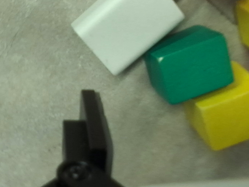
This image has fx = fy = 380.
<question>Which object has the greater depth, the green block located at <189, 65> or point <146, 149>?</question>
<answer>point <146, 149></answer>
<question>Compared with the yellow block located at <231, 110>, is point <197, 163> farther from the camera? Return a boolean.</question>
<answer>true</answer>
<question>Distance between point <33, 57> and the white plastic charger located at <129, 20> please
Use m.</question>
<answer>about 0.065 m</answer>
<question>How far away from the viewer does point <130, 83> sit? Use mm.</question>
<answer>about 263 mm</answer>
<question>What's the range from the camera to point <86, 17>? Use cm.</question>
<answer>about 22.4 cm</answer>
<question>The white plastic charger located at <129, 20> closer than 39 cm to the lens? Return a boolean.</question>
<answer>true</answer>
